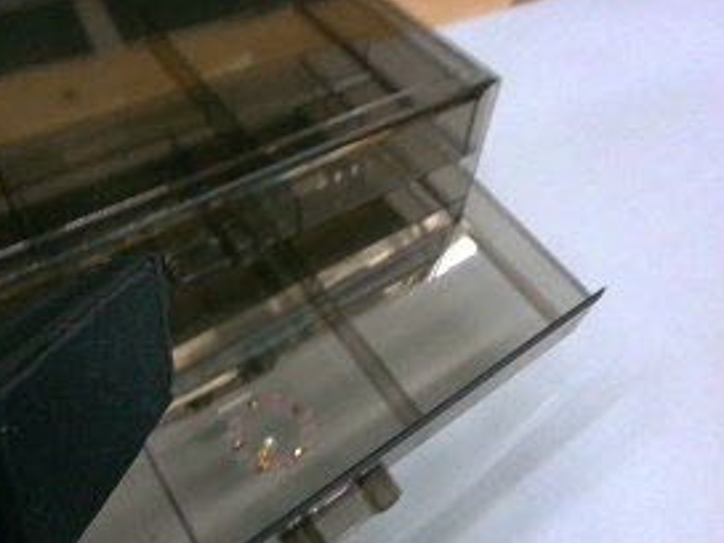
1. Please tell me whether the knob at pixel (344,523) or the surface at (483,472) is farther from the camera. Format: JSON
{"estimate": "surface at (483,472)"}
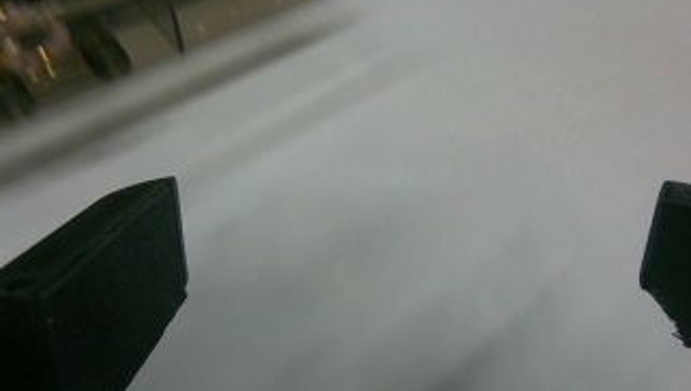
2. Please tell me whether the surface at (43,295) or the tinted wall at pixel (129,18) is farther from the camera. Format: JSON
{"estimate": "tinted wall at pixel (129,18)"}
